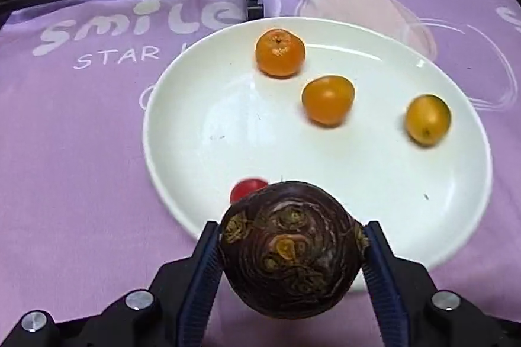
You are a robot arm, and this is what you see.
Which way the white plate near [202, 161] moves to reach the dark brown round fruit near [294, 262], left or right in the image: right.
Considering only the image's vertical axis, the way the mandarin lies from the white plate near [202, 161] is up.
Vertical direction of the mandarin from the dark brown round fruit near [294, 262] in the frame: up
With the mandarin as reference, camera depth of the dark brown round fruit near [294, 262]: closer.
Along the camera's depth axis, the white plate near [202, 161] relative to the dark brown round fruit near [294, 262] is farther.
